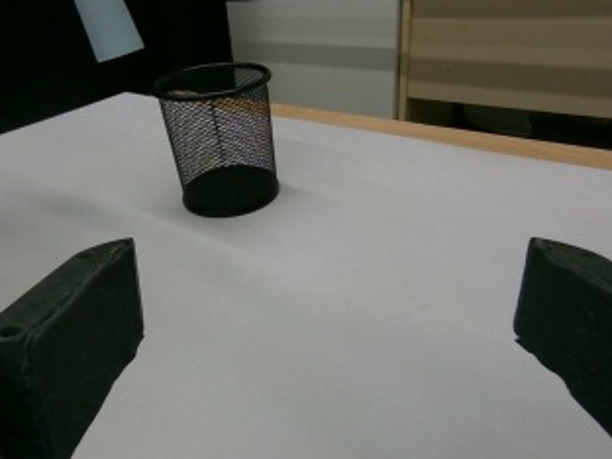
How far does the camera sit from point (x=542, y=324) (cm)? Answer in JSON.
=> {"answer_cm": 9.0}
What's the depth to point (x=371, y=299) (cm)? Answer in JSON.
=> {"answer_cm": 24.6}
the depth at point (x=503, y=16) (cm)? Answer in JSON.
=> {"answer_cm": 122.6}
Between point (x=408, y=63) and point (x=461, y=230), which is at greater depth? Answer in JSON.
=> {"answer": "point (x=408, y=63)"}
